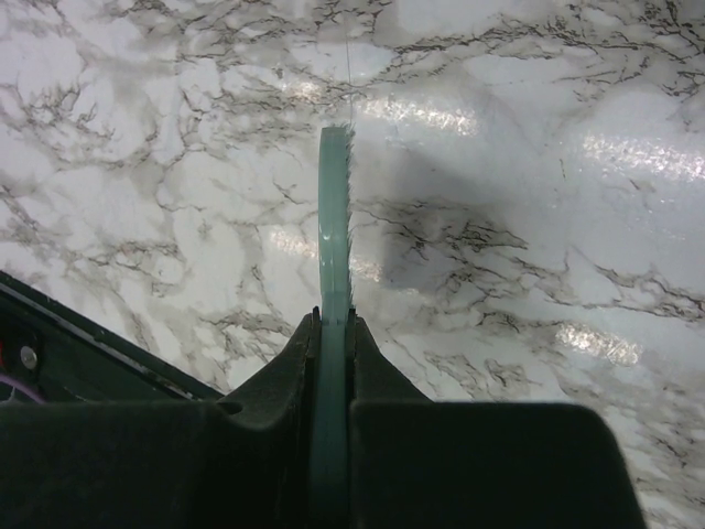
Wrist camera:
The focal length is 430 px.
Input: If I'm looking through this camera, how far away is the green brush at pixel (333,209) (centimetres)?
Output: 15.7 cm from the camera.
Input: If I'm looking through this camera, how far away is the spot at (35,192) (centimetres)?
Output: 45.1 cm from the camera.
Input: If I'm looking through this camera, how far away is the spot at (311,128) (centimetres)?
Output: 30.7 cm from the camera.
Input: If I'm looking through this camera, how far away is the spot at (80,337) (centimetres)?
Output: 47.3 cm from the camera.
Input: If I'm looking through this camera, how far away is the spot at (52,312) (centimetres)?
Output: 48.2 cm from the camera.
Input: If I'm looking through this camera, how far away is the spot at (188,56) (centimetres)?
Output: 33.9 cm from the camera.
